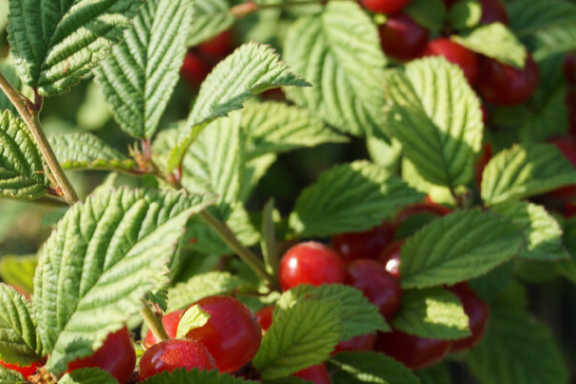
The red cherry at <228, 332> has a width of 0.012m.
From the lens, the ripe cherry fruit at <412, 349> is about 0.202m away.
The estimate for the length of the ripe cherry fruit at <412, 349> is 0.014m.
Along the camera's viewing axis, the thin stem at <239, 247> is 0.193m out.
